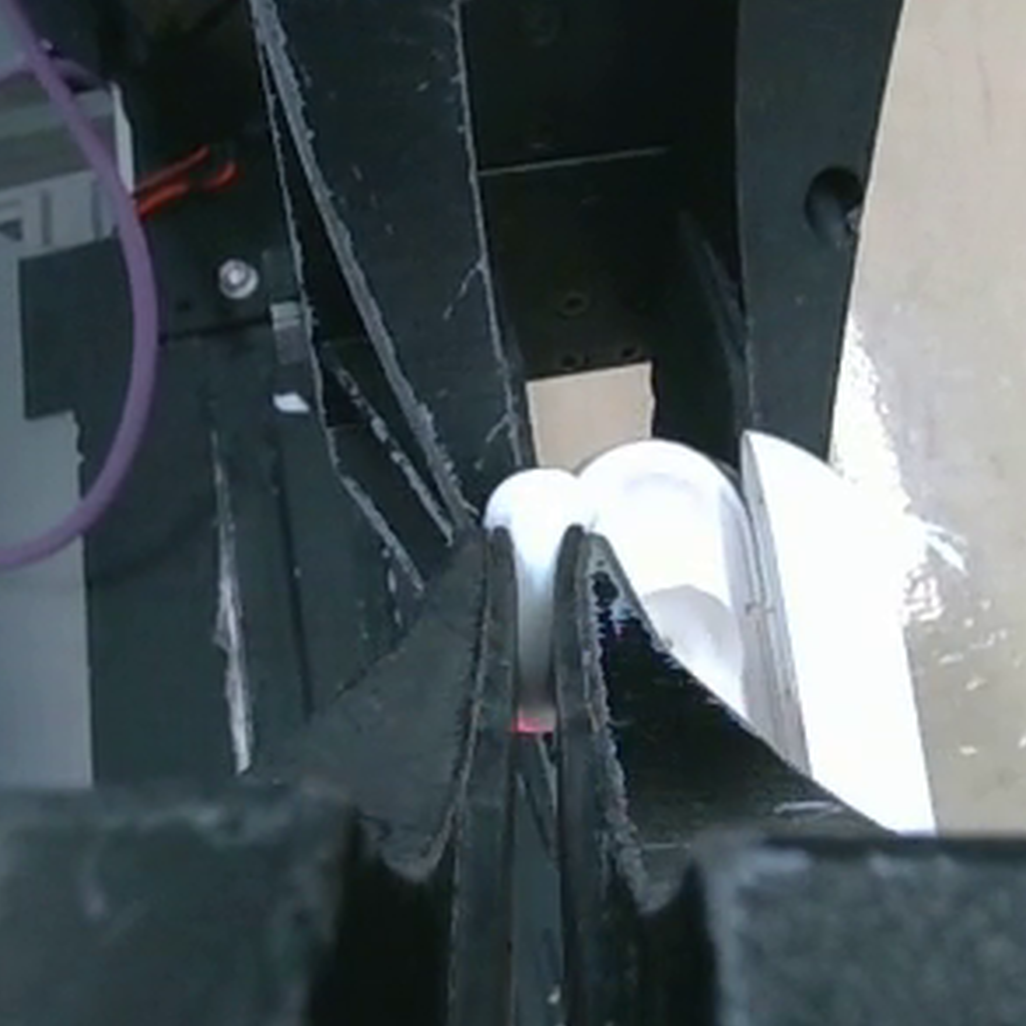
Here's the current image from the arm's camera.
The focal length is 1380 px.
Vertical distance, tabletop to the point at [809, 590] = 27 centimetres
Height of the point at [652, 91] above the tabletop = 27 centimetres
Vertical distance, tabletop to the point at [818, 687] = 27 centimetres
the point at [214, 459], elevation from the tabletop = 0 centimetres
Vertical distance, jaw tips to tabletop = 27 centimetres
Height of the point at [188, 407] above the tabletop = 0 centimetres
